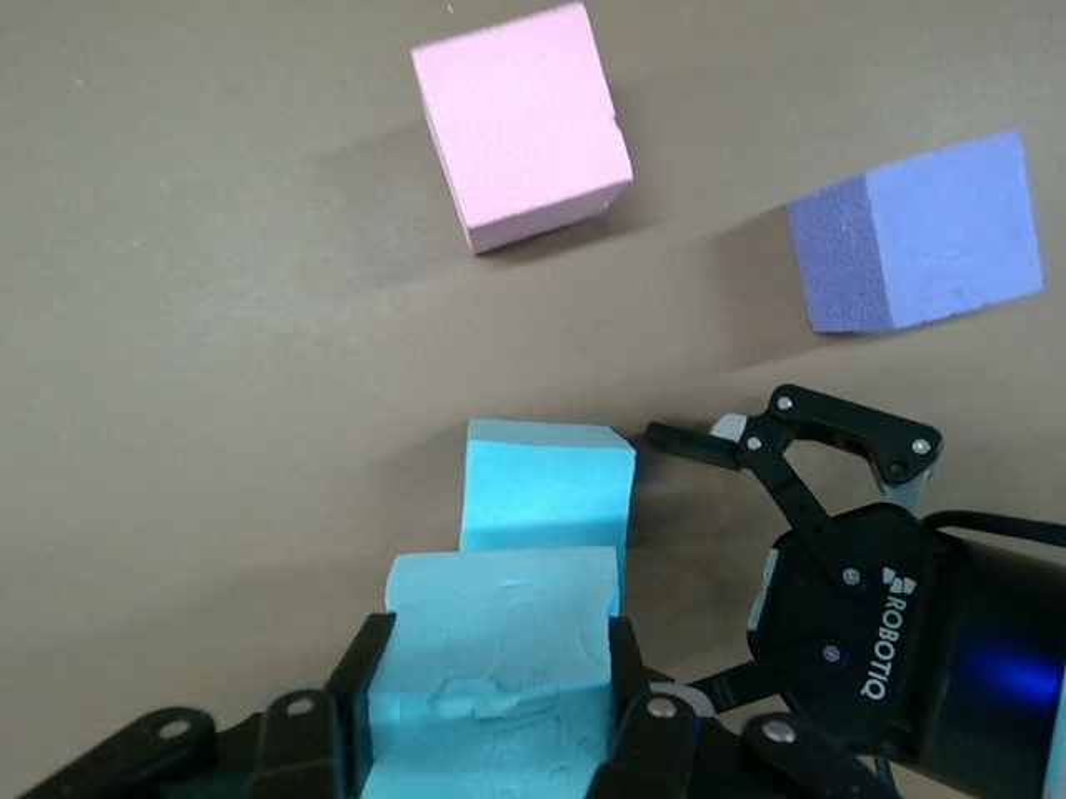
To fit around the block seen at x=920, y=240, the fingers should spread 0.06 m.
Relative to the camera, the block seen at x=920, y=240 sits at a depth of 0.24 m.
